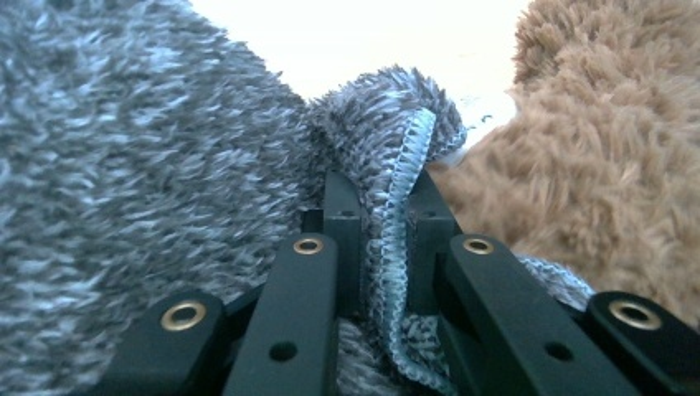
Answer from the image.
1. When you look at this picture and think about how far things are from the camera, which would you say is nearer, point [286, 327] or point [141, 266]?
Point [286, 327].
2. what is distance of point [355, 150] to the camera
About 4.1 in.
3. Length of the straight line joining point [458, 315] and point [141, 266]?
Looks like 3.8 in.
